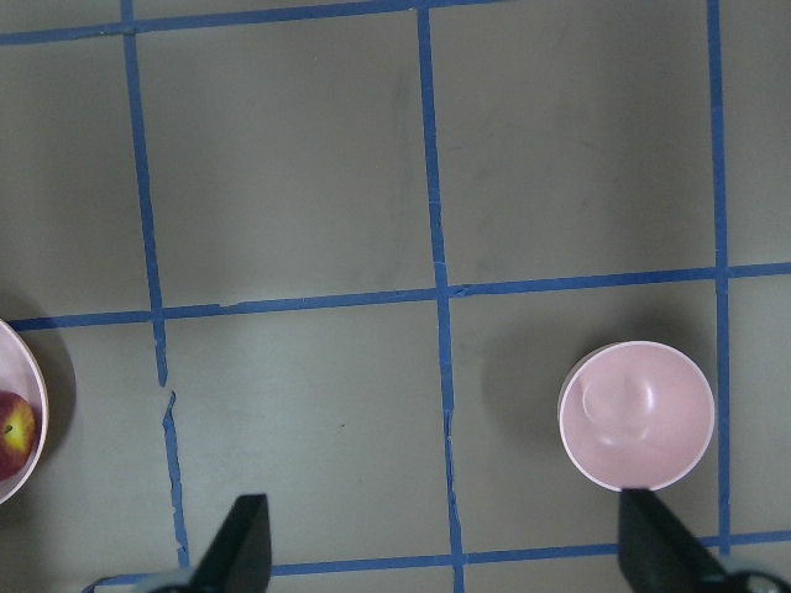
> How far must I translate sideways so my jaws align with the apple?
32.6 cm to the left
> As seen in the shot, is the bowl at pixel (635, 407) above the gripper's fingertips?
yes
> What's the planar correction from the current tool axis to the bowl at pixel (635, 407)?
18.8 cm to the right, 6.9 cm down
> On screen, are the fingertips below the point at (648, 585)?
no
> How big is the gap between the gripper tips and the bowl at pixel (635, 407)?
38.2 cm
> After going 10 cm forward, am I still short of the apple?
yes
